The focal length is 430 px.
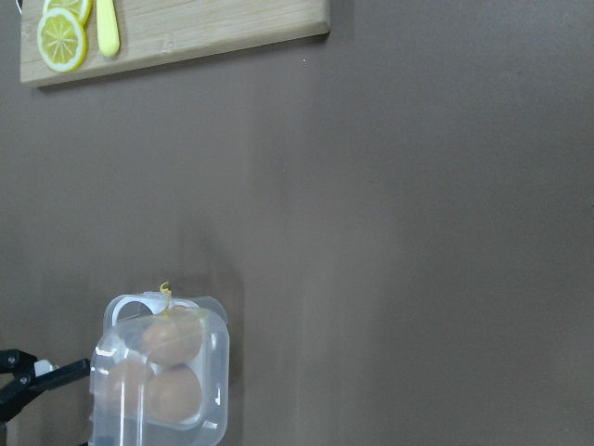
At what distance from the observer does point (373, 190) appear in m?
0.324

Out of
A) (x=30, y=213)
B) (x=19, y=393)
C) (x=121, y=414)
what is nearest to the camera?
(x=121, y=414)

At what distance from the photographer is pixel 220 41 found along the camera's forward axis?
0.357 metres

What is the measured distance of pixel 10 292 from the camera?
1.522 feet

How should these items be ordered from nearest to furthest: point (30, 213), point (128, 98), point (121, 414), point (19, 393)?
1. point (121, 414)
2. point (19, 393)
3. point (128, 98)
4. point (30, 213)

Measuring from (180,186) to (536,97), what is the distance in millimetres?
289

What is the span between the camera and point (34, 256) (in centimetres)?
45.2

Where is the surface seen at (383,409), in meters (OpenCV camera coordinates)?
(0.063, 0.138, 0.316)

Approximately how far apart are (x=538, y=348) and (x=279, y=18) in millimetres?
303

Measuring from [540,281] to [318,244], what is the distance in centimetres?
15.5

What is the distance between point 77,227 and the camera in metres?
0.431

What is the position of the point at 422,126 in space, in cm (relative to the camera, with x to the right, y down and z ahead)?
(9.0, -6.9, 31.2)

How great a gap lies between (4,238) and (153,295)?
0.236 metres

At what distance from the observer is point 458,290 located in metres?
0.300

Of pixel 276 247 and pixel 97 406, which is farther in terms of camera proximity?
pixel 276 247

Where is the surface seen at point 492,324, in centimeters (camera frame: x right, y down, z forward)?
(13.2, 7.0, 29.2)

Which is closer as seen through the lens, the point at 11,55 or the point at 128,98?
the point at 128,98

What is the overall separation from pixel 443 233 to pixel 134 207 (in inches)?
10.94

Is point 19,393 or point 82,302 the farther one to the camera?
point 82,302

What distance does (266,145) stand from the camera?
35.7 centimetres

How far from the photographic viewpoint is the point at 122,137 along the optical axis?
1.355ft

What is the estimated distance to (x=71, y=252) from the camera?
1.421 feet

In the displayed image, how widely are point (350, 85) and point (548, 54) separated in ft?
0.443
